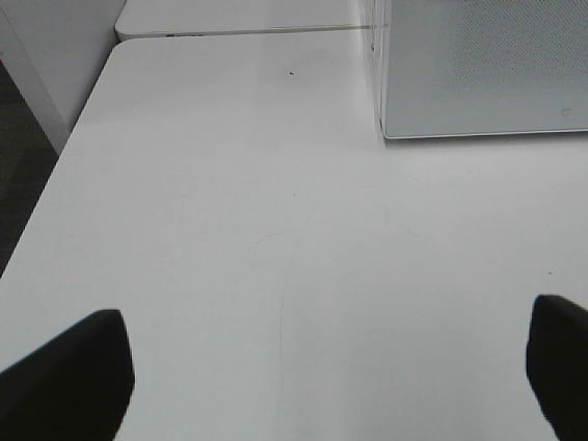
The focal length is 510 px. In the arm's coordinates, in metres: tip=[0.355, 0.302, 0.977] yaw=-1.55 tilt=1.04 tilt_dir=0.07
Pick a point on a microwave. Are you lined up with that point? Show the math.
Microwave: at (462, 67)
Spot straight below the gripper: below the image
Gap right in the image ≈ 0.110 m
Gap up in the image ≈ 0.359 m
Image right, in the arm's axes = (cos(yaw), sin(yaw)) = (cos(-1.55), sin(-1.55)) = (0.021, -1.000)
Image up, in the arm's axes = (-sin(yaw), cos(yaw)) = (1.000, 0.021)
Move = gap right × image right + gap up × image up = 0.110 × (0.021, -1.000) + 0.359 × (1.000, 0.021) = (0.361, -0.102) m
New position = tip + move = (0.355, 0.302) + (0.361, -0.102) = (0.716, 0.200) m
Distance to move = √(0.361² + (-0.102)²) = 0.375 m
Lined up (within 0.02 m)? 0.375 ≥ 0.02, so no
